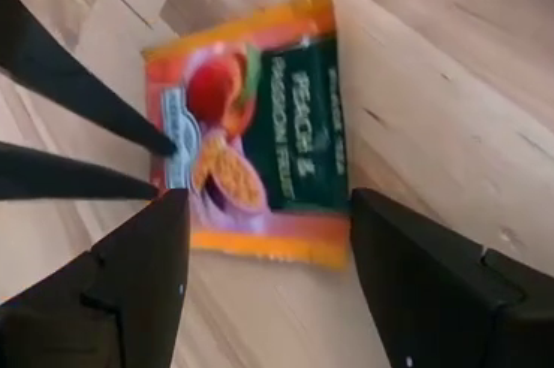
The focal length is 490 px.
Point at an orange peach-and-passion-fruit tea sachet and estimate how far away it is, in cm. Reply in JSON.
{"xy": [244, 106], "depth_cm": 13.1}
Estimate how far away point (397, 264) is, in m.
0.082
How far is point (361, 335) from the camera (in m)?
0.106
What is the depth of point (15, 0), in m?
0.127
